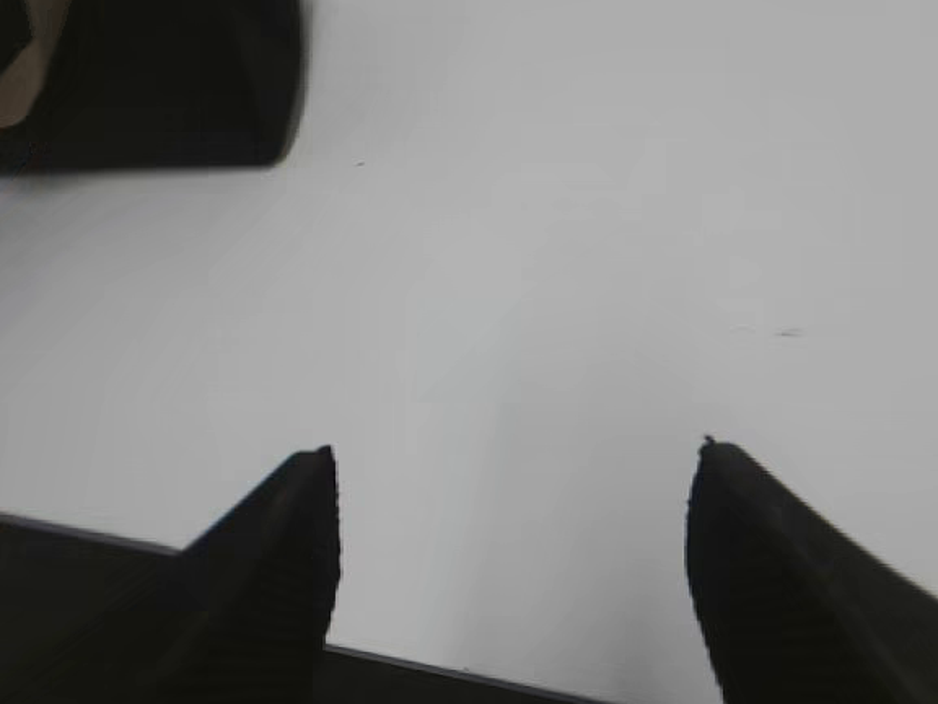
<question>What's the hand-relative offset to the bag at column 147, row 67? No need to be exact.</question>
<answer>left by 17 centimetres; up by 3 centimetres; forward by 32 centimetres</answer>
